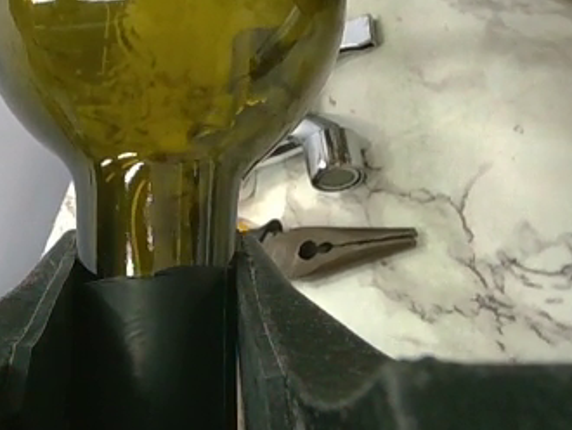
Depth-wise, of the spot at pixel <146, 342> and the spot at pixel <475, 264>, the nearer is the spot at pixel <146, 342>.
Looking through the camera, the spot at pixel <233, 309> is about 12.2 centimetres away.
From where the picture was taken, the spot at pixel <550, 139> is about 23.4 centimetres away.
